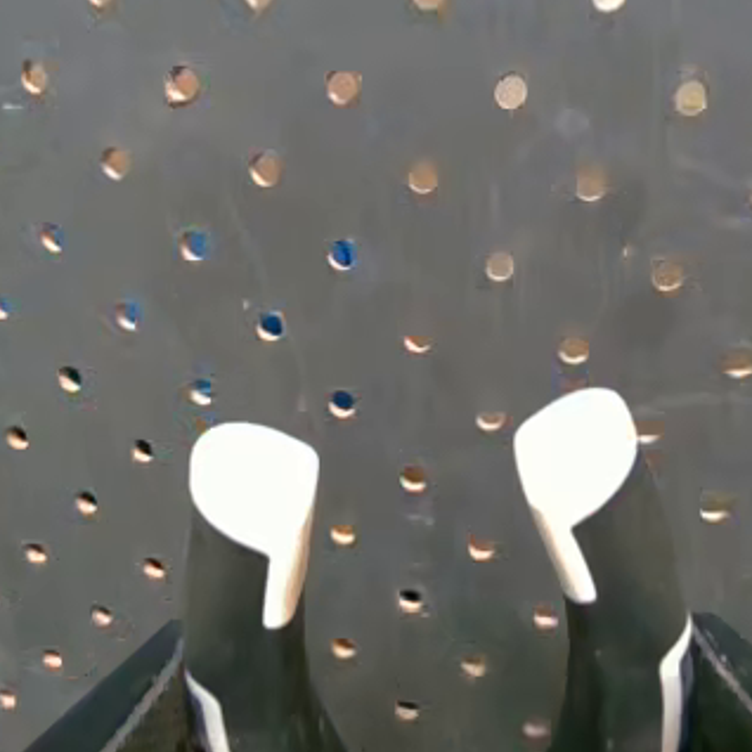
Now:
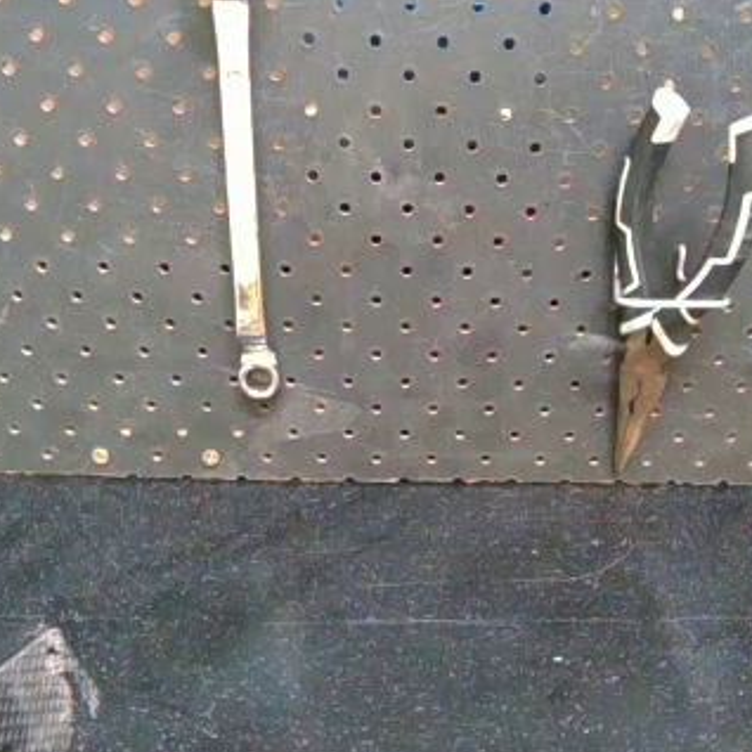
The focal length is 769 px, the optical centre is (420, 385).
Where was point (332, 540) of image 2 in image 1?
out of view
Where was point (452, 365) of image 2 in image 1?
out of view
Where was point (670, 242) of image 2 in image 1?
out of view
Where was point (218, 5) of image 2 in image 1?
out of view
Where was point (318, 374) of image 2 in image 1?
out of view
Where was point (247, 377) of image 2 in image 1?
out of view
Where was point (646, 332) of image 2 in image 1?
out of view
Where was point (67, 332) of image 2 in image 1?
out of view
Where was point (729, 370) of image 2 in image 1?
out of view
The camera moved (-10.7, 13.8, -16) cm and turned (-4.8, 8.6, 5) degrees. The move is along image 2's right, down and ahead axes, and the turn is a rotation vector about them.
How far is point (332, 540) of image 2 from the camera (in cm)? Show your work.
Same point in image 1: out of view, so can't triangulate
Depth ~ 33.9 cm
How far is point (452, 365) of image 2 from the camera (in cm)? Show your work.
Same point in image 1: out of view, so can't triangulate
Depth ~ 35.1 cm
